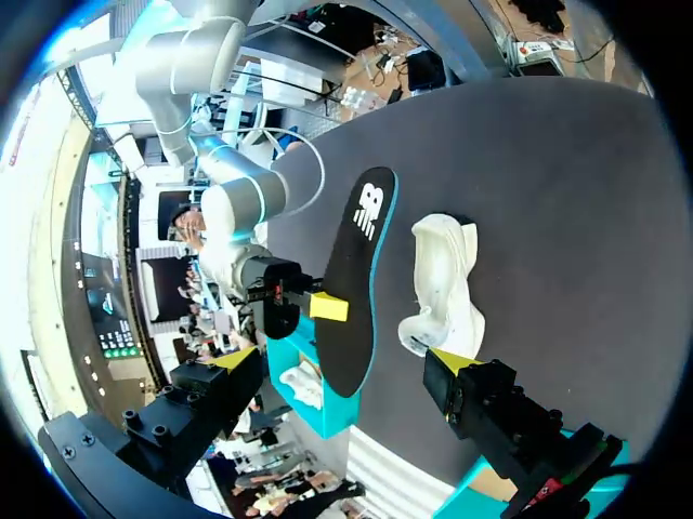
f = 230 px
Input: Quick one: how much further out is the spot at x=229, y=328 than the spot at x=496, y=314, in m? Return JSON.
Output: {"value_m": 1.70}
Input: dist the spot at x=298, y=75 to the spot at x=229, y=328, in m? Return JSON.
Output: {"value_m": 2.45}
Input: Compare the depth of the spot at x=466, y=353 and the spot at x=256, y=116; which is closer to the camera? Return JSON.
Output: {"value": "spot at x=466, y=353"}
